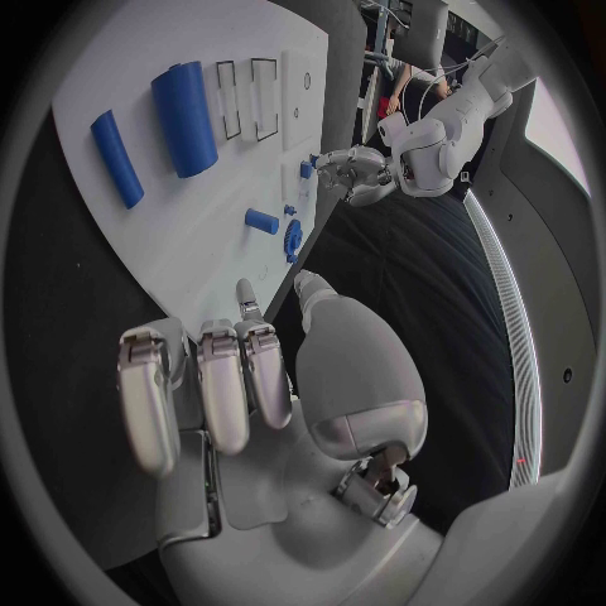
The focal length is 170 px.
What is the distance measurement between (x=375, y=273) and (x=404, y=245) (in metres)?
0.286

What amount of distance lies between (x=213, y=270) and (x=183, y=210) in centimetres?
5.9

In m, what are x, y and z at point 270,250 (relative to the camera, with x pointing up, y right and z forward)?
(0.068, -0.045, 0.272)

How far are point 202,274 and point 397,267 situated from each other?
0.877 metres

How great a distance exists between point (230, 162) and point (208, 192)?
3.5cm

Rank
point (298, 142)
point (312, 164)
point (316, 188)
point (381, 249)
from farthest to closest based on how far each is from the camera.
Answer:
point (381, 249), point (316, 188), point (312, 164), point (298, 142)

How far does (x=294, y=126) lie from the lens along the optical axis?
0.646 ft

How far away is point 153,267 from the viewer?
101 millimetres

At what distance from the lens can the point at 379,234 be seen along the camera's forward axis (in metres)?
0.857

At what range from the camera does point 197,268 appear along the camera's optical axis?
141mm

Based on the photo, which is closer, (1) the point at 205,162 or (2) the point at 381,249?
(1) the point at 205,162

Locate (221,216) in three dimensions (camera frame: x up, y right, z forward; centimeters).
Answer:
(6.8, -7.6, 15.1)

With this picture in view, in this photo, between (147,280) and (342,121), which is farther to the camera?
(342,121)

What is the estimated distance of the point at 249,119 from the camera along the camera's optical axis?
0.120 metres

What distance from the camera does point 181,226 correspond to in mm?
116

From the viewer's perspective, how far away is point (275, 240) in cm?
27.8

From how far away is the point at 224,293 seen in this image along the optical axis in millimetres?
185

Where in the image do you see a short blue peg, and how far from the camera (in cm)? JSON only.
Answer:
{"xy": [261, 220], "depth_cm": 16.9}

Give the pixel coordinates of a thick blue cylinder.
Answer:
(187, 119)
